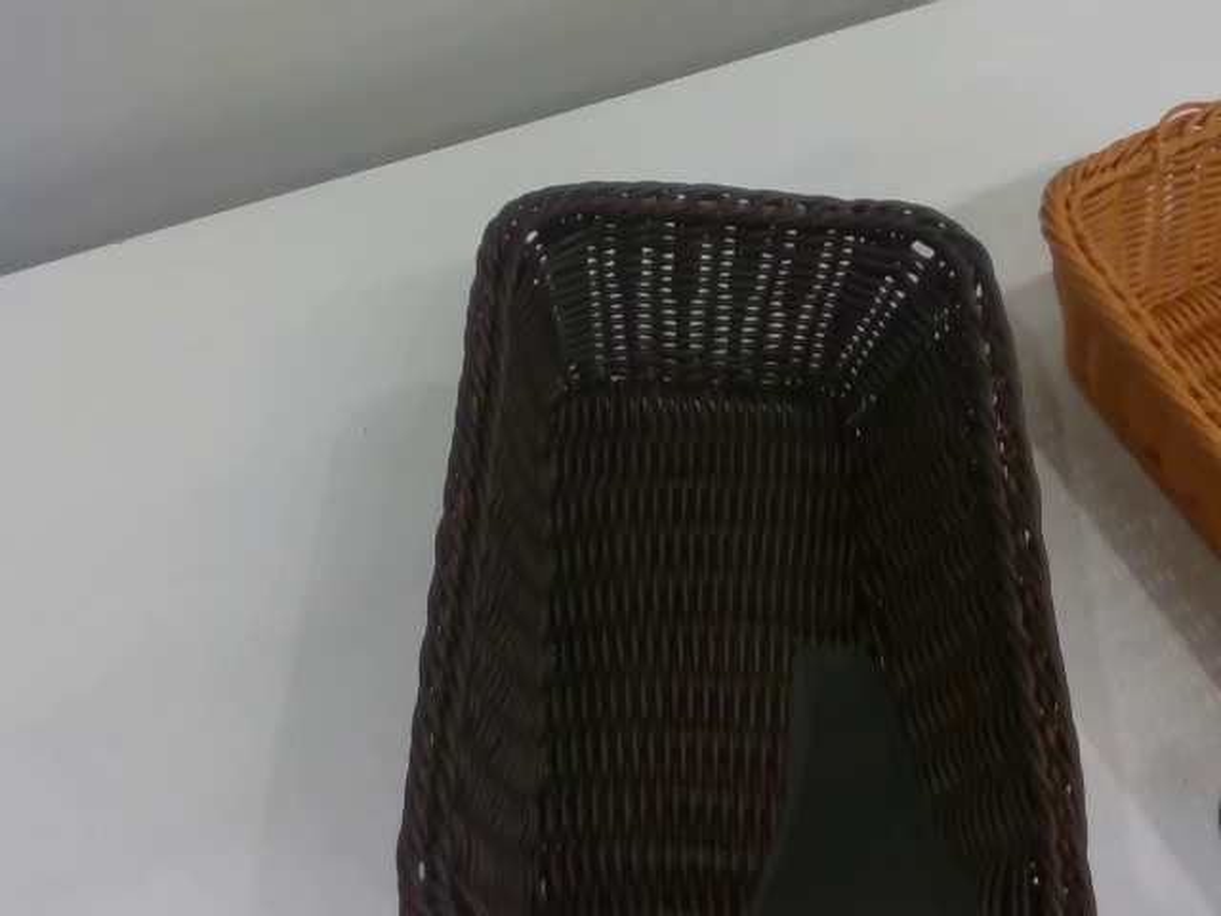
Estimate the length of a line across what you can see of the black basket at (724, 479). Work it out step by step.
True size ≈ 21.3 cm
Opposite edges: (435, 549), (1044, 549)
Apparent size = 1044 − 435 = 609 px
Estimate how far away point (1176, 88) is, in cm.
68.2
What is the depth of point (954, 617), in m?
0.437
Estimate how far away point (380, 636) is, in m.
0.500
